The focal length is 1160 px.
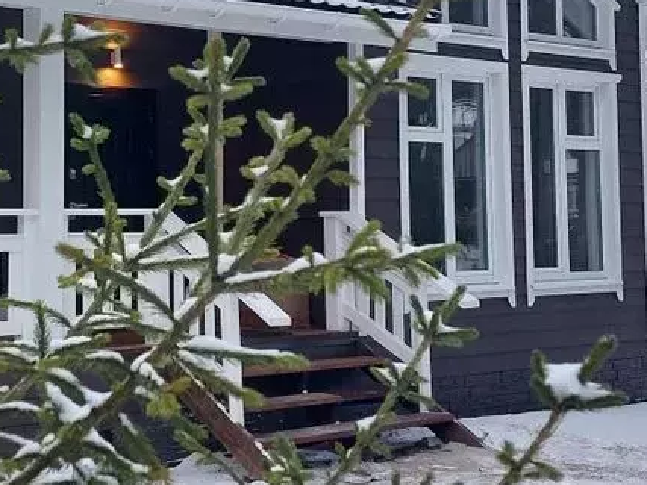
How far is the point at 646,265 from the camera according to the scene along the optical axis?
1135 cm

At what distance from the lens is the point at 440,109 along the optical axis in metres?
9.57

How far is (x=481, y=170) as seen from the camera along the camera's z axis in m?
9.95

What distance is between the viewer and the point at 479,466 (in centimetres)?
734

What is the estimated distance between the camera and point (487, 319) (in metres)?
9.83

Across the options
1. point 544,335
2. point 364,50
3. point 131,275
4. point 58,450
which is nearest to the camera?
point 58,450

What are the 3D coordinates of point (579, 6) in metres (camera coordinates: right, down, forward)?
(2.34, -2.17, 10.75)

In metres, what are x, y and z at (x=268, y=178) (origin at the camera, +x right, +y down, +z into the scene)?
(-0.08, -0.10, 1.80)

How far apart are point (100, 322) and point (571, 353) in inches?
347

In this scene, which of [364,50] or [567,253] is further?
[567,253]

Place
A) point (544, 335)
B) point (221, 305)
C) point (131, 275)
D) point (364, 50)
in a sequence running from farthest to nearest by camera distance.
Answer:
point (544, 335) → point (364, 50) → point (221, 305) → point (131, 275)

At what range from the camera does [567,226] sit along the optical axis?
418 inches

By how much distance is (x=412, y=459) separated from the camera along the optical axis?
7.51m

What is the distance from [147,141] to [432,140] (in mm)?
2349

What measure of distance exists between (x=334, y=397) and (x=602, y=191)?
14.6ft

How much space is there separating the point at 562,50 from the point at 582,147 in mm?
911

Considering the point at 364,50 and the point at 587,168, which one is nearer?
the point at 364,50

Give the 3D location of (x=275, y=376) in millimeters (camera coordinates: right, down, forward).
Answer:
(-326, 871, 7757)

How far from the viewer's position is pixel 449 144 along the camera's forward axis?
965 centimetres

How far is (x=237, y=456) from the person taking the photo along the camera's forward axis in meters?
6.28

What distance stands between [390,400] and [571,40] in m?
9.27

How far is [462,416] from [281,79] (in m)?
3.06

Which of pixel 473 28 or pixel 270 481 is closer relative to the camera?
pixel 270 481
